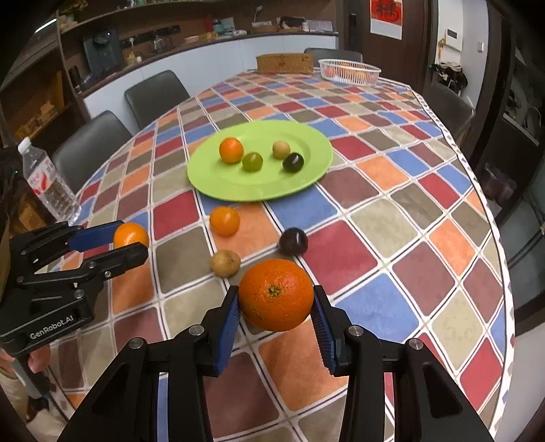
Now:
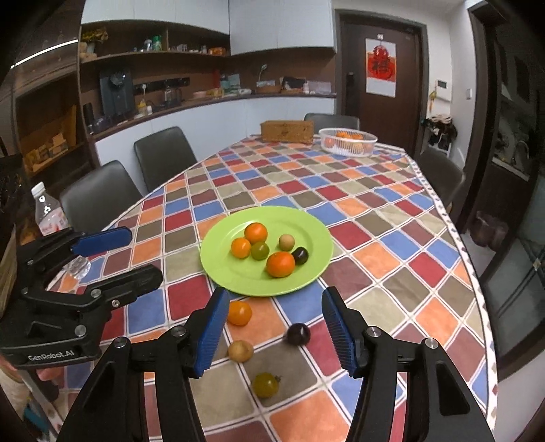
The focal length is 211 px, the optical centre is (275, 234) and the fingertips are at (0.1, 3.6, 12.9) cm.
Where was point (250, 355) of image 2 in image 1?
[237, 268]
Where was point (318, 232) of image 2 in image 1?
[317, 141]
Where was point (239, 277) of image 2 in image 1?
[227, 185]
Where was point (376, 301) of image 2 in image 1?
[384, 212]
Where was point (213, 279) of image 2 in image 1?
[201, 191]
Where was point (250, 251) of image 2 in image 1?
[241, 161]
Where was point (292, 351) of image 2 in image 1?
[287, 263]
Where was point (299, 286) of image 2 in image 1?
[294, 189]
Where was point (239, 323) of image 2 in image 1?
[226, 232]
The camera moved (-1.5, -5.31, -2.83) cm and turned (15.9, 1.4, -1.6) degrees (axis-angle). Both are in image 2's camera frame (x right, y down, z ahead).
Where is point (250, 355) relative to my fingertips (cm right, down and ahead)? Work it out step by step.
Same point in image 1: (237, 268)
Lens distortion: too large to triangulate
Depth ~ 20.5 cm
Right of the camera ~ -2.8 cm
Down from the camera ~ 13.5 cm
From the fingertips = (right, down, depth) - fingertips = (-2.8, 13.5, 20.5) - (0.1, 3.6, 12.9) = (-2.9, 9.9, 7.6) cm
Between the fingers? no
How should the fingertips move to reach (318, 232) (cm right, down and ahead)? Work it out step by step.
Same point in image 1: (317, 141)
Lens distortion: too large to triangulate
Depth ~ 36.4 cm
Right of the camera ~ 7.6 cm
Down from the camera ~ -0.3 cm
From the fingertips = (right, down, depth) - fingertips = (7.6, -0.3, 36.4) - (0.1, 3.6, 12.9) = (7.5, -3.9, 23.5) cm
Between the fingers? no
